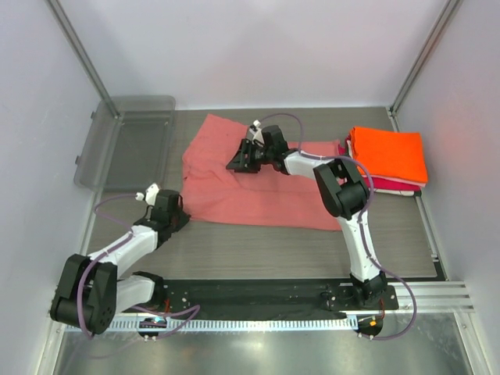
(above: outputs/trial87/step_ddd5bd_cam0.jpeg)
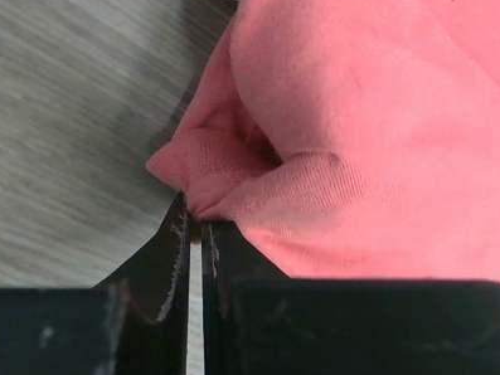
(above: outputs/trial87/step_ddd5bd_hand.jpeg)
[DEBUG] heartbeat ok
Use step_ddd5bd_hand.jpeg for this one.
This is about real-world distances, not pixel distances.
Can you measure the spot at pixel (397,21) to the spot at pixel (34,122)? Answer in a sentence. As the crow flies, the spot at pixel (397,21) to the spot at pixel (34,122) is 11.2 cm.
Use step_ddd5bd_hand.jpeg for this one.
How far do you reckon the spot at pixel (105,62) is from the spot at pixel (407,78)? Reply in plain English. Straight-line distance, the spot at pixel (105,62) to the spot at pixel (407,78): 9.2 cm.
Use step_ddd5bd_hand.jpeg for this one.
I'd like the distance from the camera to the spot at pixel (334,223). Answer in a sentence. The camera is separated from the spot at pixel (334,223) by 14.6 cm.
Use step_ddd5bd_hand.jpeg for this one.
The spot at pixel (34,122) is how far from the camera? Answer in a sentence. As far as I can tell, the spot at pixel (34,122) is 12.7 cm from the camera.
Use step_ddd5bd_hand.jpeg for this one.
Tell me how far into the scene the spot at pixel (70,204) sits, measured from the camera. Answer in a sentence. Seen from the camera, the spot at pixel (70,204) lies at a depth of 13.9 cm.
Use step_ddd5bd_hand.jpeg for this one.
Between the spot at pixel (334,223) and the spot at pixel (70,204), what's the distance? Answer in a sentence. The spot at pixel (334,223) and the spot at pixel (70,204) sit about 7.6 cm from each other.
